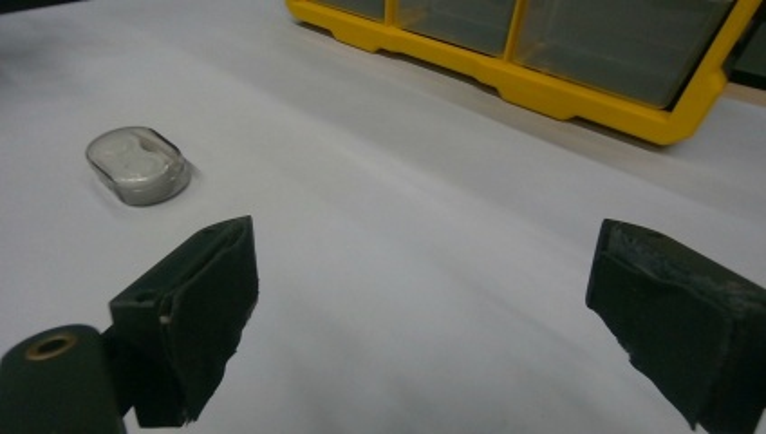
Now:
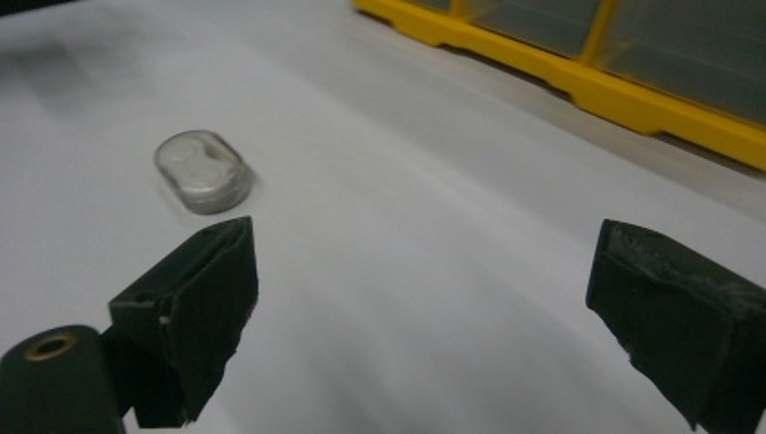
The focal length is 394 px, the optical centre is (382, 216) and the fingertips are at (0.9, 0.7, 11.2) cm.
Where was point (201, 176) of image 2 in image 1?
[135, 167]
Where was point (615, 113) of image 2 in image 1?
[536, 102]
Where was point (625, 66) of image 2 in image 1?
[542, 61]
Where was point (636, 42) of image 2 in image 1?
[551, 43]
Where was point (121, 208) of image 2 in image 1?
[50, 204]
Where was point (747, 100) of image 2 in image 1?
[642, 85]
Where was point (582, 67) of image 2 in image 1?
[505, 63]
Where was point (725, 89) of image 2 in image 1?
[625, 76]
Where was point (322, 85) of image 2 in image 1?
[262, 87]
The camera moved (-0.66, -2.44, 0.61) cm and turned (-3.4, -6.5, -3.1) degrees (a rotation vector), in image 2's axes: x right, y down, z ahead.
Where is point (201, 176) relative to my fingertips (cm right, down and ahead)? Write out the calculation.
In image 1: (135, 167)
Lens distortion: small
Without the rotation = (135, 167) rotated by (3.4, 6.5, 3.1) degrees = (195, 135)
Disparity in y = 135 - 176 = -41 px
Pixels from centre = 135 - 216 = -81 px
Depth = (focal length · move down - pixels from centre · move ahead) / disparity = (394 · (-2.44) - (-81) · 0.61) / (-41) = (-961.36 - (-49.41)) / (-41) = -911.95 / (-41) = 22.2 cm
Right of the camera = (x - centre x) · depth / focal length = (201 - 382) · 22.2 / 394 = -10.2 cm
Down from the camera = (y - centre y) · depth / focal length = (176 - 216) · 22.2 / 394 = -2.3 cm
From the fingertips = (right, down, depth) - fingertips = (-10.2, -2.3, 22.2) - (0.9, 0.7, 11.2) = (-11.1, -3.0, 11.0) cm
Would closing now pinch that exact spot? no
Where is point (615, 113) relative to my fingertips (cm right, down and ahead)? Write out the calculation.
In image 1: (536, 102)
Lens distortion: small
Without the rotation = (536, 102) rotated by (3.4, 6.5, 3.1) degrees = (601, 80)
Disparity in y = 80 - 113 = -33 px
Pixels from centre = 80 - 216 = -136 px
Depth = (focal length · move down - pixels from centre · move ahead) / disparity = (394 · (-2.44) - (-136) · 0.61) / (-33) = (-961.36 - (-82.96)) / (-33) = -878.4 / (-33) = 26.6 cm
Right of the camera ≈ 15.9 cm
Down from the camera ≈ -7.1 cm
From the fingertips = (right, down, depth) - fingertips = (15.9, -7.1, 26.6) - (0.9, 0.7, 11.2) = (15.0, -7.8, 15.4) cm
Would closing now pinch that exact spot? no
